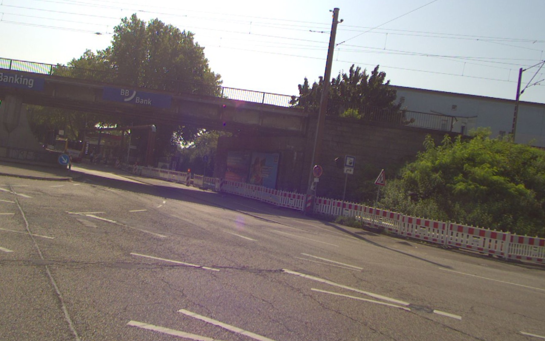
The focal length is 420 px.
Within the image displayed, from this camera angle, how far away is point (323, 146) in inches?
1145

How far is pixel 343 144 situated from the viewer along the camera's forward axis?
95.3ft

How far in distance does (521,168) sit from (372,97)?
2237cm

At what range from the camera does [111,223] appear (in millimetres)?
9953

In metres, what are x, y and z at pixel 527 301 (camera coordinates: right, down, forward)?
(5.35, 2.65, 9.63)

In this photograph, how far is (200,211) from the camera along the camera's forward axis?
58.9 feet

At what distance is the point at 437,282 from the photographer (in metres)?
9.93

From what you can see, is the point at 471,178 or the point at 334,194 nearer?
the point at 471,178

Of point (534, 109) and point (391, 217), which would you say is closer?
point (391, 217)

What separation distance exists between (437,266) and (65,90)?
27.8 meters

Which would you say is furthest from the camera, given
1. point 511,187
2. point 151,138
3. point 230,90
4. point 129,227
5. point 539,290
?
point 151,138

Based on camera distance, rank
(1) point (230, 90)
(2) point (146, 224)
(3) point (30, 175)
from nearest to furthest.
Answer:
(2) point (146, 224), (3) point (30, 175), (1) point (230, 90)

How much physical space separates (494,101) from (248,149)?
3708 cm

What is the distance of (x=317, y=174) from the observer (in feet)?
78.7

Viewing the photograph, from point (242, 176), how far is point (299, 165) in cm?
610

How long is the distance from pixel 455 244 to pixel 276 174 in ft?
45.2

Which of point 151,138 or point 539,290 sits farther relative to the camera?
point 151,138

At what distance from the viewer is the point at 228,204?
24462 mm

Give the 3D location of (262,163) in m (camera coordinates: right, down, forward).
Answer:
(-0.79, -0.53, 31.54)

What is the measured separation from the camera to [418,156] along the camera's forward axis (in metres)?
27.4

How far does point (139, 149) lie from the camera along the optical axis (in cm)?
6854

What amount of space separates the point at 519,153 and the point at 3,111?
3403 cm

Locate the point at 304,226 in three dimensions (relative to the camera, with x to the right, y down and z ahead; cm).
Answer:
(143, 250, 1995)
